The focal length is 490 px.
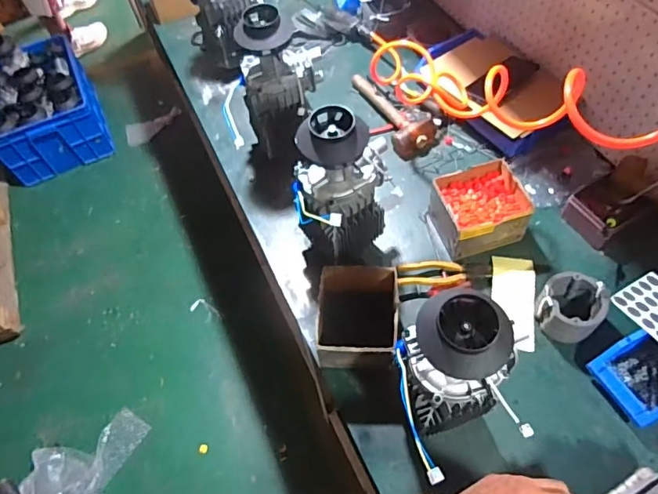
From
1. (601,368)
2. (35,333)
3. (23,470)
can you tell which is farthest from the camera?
(35,333)

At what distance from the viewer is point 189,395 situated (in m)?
1.567

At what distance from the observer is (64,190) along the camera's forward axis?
2.102 meters

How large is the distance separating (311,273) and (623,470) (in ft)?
1.958

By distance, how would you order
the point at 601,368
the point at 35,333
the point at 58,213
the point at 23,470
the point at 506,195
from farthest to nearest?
1. the point at 58,213
2. the point at 35,333
3. the point at 23,470
4. the point at 506,195
5. the point at 601,368

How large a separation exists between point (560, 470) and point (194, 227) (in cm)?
146.1

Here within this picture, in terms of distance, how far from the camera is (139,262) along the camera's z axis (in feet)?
6.026

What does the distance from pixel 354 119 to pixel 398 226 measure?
0.346 meters

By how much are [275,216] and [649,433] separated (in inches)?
30.05

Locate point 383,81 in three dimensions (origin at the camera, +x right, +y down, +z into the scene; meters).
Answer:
(0.138, -0.419, 1.241)

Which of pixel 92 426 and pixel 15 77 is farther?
pixel 15 77

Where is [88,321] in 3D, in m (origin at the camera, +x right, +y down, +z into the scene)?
(-0.847, 0.263, 1.718)

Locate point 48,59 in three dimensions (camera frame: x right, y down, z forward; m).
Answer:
(-1.238, -0.826, 2.159)

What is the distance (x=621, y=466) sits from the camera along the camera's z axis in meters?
0.743

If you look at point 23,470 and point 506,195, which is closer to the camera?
point 506,195

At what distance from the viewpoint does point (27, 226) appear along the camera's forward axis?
1.963 metres

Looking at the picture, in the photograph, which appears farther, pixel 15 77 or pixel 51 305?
pixel 15 77

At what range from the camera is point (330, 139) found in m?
0.720

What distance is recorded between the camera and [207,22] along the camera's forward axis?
1.169 m

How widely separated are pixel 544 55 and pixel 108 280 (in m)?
1.588

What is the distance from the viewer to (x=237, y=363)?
161.0 centimetres

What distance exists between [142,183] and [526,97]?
155.4 cm

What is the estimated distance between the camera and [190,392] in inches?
61.87
